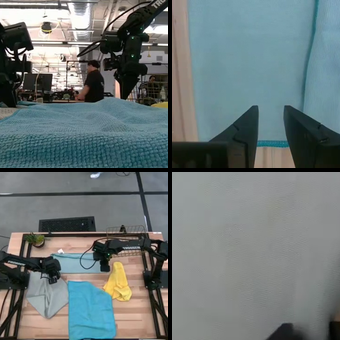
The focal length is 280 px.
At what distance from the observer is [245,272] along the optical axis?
0.108m

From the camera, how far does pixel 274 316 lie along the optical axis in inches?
4.11

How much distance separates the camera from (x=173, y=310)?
0.113m

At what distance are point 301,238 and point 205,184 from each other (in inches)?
1.65

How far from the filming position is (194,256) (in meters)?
0.113

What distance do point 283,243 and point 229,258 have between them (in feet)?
0.070

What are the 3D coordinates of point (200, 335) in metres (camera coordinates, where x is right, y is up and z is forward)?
(-0.021, -0.031, 0.110)

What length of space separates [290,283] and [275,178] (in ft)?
0.128

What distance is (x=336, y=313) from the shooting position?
99 millimetres

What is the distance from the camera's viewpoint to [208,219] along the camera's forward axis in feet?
0.369

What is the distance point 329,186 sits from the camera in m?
0.103

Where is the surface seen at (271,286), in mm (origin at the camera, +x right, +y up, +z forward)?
(6, -11, 106)

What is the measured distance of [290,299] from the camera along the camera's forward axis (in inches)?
4.07

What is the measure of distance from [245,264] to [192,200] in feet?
0.105

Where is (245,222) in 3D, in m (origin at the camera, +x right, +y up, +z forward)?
(-0.003, 0.012, 0.109)

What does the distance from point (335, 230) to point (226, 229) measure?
1.60 inches

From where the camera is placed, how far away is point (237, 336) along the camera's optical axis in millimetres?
107
